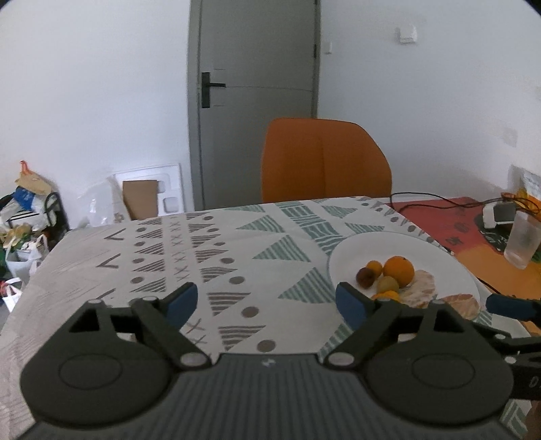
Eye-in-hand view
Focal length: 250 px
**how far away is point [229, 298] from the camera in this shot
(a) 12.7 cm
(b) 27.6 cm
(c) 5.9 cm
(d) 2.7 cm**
b

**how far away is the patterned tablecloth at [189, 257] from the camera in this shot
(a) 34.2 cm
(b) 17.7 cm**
a

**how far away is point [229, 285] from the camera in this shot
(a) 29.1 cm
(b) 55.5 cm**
a

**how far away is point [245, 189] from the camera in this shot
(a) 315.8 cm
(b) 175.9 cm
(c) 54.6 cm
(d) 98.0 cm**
b

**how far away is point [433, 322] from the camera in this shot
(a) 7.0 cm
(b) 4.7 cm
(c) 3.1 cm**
a

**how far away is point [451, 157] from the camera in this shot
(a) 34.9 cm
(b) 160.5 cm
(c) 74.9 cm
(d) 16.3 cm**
c

